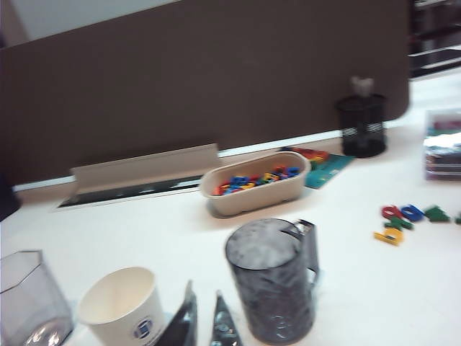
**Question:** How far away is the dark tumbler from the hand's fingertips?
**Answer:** 200mm

